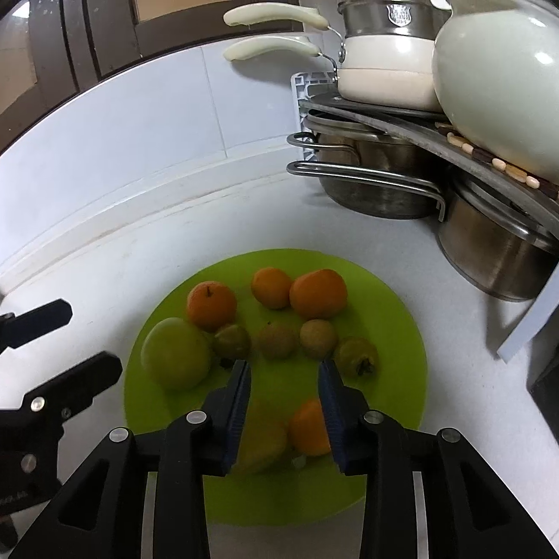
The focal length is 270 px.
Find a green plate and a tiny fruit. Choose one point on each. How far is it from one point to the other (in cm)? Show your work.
Green plate: pixel (281, 496), depth ≈ 11.7 cm
Tiny fruit: pixel (212, 303), depth ≈ 18.8 cm
Gap in the image plane ≈ 11.7 cm
Depth gap = 18.8 − 11.7 = 7.1 cm
Total distance = √(gap in the image plane² + depth gap²) = √(11.7² + 7.1²) = 13.7 cm
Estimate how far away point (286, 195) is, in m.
0.36
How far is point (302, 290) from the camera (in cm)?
18.7
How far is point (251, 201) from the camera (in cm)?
35.9
